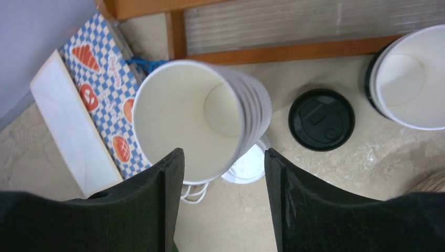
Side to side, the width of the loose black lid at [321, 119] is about 9 centimeters.
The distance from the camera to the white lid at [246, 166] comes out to 35 centimeters.
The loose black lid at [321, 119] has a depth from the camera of 31 centimeters.
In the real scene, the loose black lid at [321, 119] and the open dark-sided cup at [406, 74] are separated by 11 centimeters, point to point.
